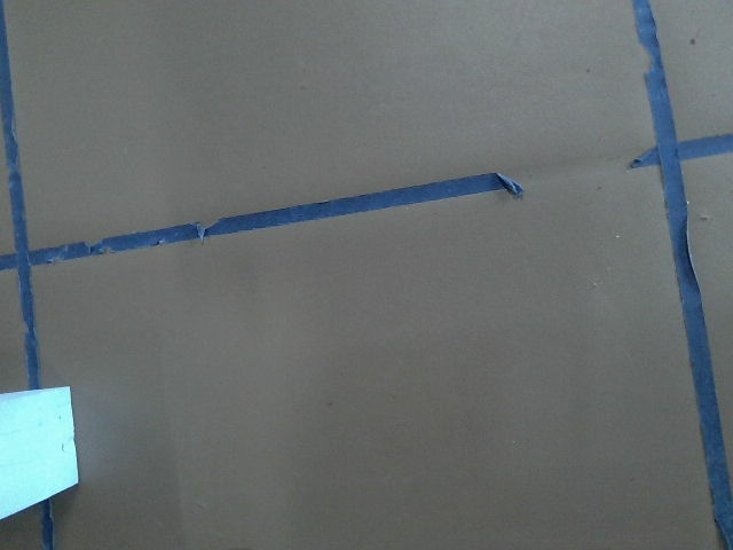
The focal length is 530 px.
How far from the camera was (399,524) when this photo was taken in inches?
11.76

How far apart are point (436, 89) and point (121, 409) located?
0.272 metres

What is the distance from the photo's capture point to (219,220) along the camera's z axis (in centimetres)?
32.4

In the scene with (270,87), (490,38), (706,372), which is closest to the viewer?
(706,372)

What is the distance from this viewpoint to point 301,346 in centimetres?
31.2

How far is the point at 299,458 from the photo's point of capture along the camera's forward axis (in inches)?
12.21

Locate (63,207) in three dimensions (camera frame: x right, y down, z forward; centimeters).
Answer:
(-19.7, -4.2, 34.2)

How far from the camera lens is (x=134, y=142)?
335 mm

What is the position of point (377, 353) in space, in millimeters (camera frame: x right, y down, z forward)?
(5, 46, 304)

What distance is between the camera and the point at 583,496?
0.927 ft

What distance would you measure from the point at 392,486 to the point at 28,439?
20.9cm

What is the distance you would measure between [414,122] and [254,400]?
18.9 cm

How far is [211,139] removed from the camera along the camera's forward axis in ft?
1.071

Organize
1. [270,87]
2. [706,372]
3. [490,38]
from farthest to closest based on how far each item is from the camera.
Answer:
[270,87]
[490,38]
[706,372]

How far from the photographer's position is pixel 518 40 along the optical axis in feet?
0.974

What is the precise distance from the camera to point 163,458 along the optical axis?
0.325 meters

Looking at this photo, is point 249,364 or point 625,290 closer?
point 625,290

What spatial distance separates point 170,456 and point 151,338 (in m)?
0.073

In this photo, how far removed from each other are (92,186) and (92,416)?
146 millimetres

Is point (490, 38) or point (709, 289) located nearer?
point (709, 289)

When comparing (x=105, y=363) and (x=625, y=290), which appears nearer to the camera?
(x=625, y=290)

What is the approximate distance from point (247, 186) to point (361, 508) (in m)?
0.200

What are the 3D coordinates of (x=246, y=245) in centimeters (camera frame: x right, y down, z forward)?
(-7.3, -1.7, 32.0)
